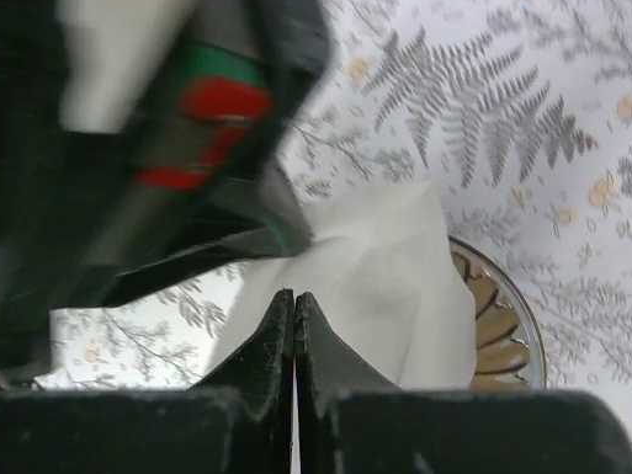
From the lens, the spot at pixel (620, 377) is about 316 mm away.
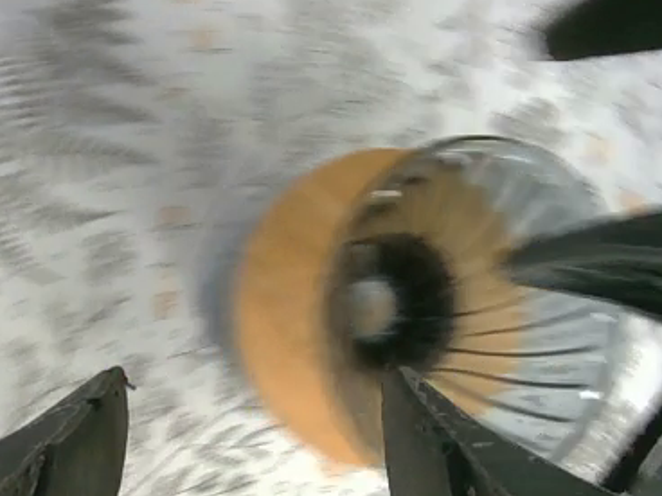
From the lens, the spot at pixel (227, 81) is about 352 mm away.
